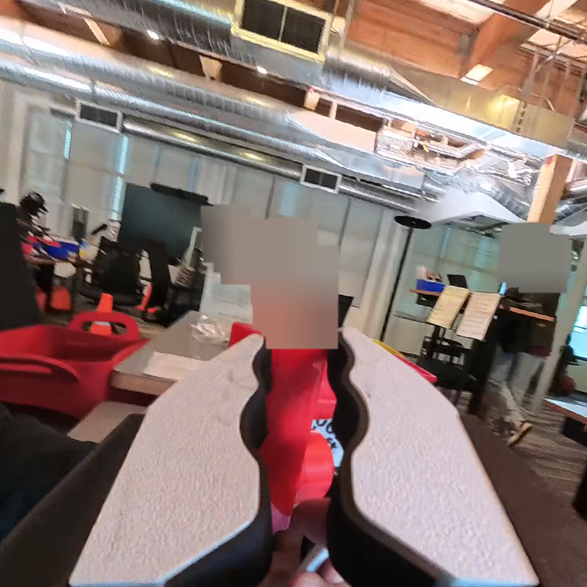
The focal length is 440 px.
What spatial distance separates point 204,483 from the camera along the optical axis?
0.241ft

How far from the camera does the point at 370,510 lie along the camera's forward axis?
0.221ft

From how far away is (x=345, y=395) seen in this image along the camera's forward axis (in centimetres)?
9.9

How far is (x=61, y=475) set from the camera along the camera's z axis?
0.337m

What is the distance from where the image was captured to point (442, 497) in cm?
7.0

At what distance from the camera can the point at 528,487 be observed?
71 mm

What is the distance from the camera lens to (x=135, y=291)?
4.809m

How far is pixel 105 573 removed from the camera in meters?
0.058
